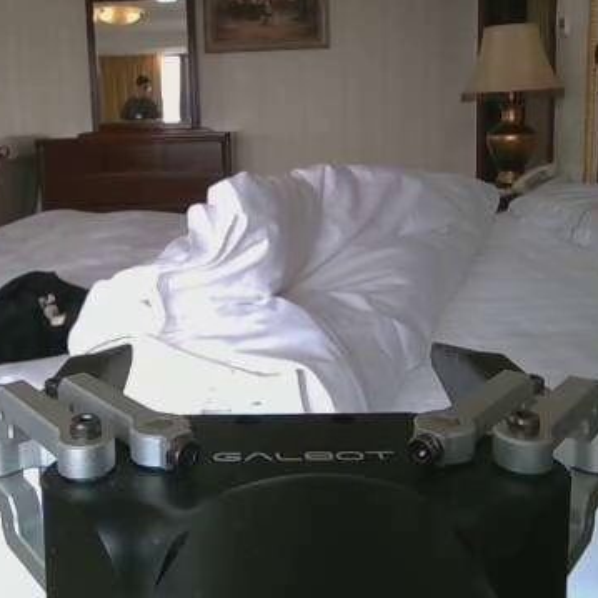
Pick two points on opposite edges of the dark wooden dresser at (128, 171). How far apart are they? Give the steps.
Physical size: about 112.2 cm
Edges: (41, 174), (230, 168)
Size in the image = sqrt((230 - 41)^2 + (174 - 168)^2) = 189 px
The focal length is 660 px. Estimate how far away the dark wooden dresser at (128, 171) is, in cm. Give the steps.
Depth = focal length * physical size / size in the image = 660 * 112.2 / 189 = 391.8 cm
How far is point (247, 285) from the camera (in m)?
0.82
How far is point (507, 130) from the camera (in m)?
2.90
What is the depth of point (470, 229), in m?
1.54
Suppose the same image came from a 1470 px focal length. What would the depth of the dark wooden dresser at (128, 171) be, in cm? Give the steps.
Depth = focal length * physical size / size in the image = 1470 * 112.2 / 189 = 872.7 cm
